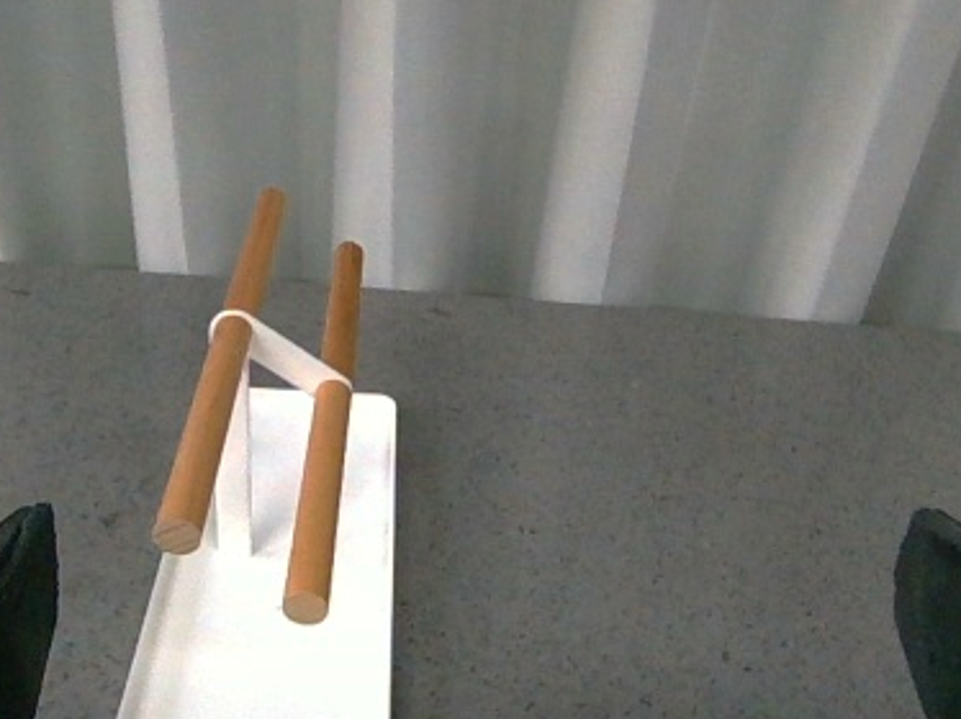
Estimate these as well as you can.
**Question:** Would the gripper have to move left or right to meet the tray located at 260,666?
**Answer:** left

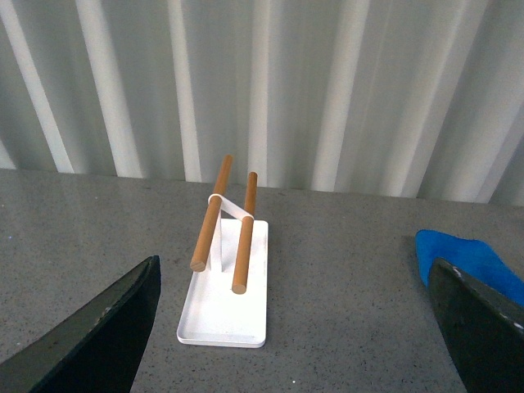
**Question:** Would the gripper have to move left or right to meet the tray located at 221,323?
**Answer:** left

